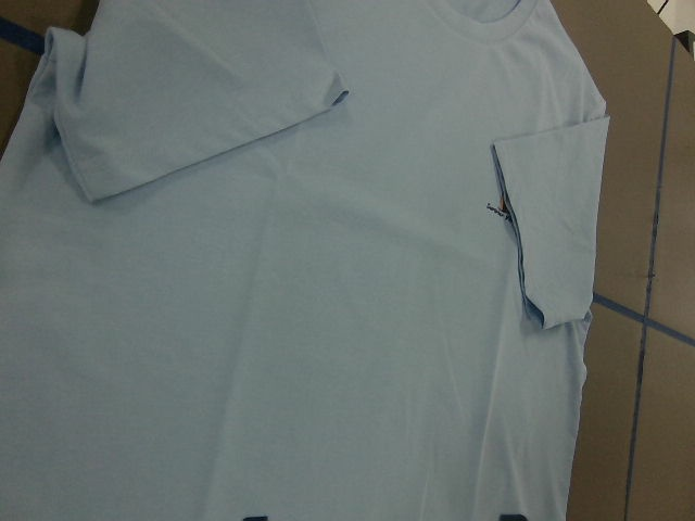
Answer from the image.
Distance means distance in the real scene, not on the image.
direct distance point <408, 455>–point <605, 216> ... 36.0 cm
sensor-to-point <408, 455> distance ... 37.9 cm
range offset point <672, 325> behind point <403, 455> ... 28.2 cm
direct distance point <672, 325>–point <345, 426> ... 52.9 cm
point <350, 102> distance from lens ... 35.4 cm
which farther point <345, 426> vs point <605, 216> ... point <605, 216>
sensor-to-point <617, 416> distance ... 56.6 cm
